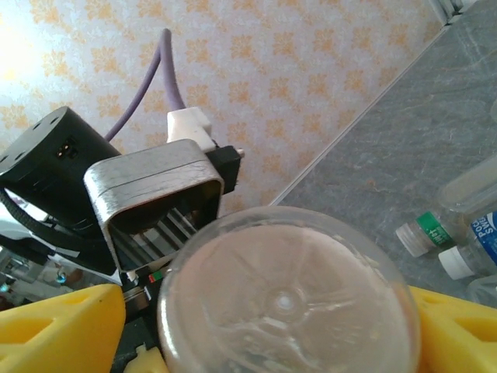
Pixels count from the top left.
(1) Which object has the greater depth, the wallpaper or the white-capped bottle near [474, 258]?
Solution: the wallpaper
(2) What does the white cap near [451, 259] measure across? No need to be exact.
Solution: ~2 cm
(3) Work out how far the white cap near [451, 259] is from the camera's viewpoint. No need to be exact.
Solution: ~31 cm
